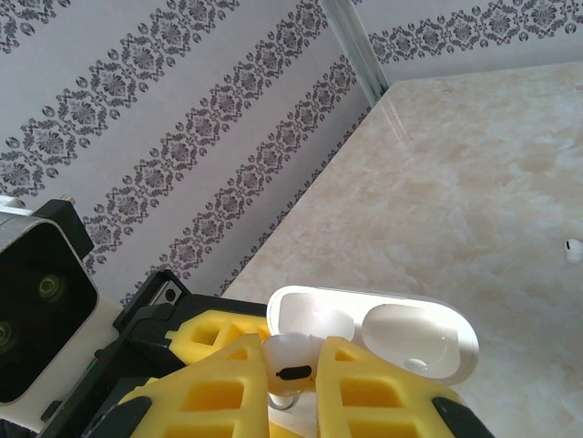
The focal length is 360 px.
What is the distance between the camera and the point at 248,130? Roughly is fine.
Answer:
66 centimetres
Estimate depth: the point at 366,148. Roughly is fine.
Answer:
66 centimetres
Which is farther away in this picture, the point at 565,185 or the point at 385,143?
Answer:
the point at 385,143
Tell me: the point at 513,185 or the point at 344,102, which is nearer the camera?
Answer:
the point at 513,185
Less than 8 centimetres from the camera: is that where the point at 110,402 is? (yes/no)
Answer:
no
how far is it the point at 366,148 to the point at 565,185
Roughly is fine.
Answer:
33 centimetres
